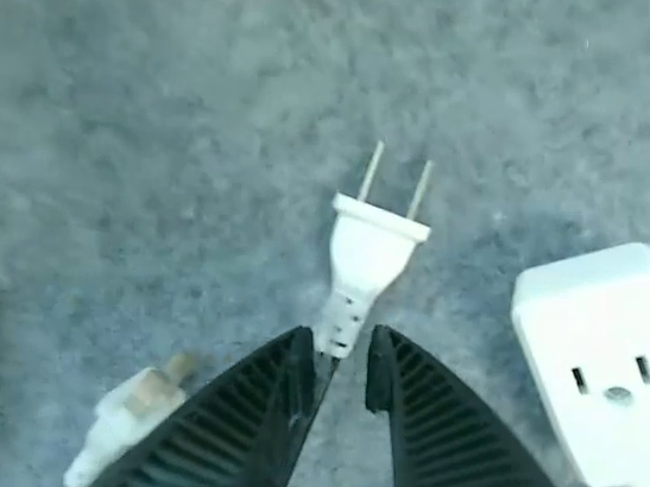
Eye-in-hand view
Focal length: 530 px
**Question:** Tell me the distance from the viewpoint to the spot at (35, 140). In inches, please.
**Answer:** ~6.9 in

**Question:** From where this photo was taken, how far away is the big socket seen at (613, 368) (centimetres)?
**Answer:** ~10.7 cm

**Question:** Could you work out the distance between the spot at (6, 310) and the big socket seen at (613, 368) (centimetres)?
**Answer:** ~17.9 cm

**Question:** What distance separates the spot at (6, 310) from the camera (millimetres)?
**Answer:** ~181 mm

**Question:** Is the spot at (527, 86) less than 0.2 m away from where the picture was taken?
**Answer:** Yes

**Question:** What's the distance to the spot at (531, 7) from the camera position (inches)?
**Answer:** ~5.3 in

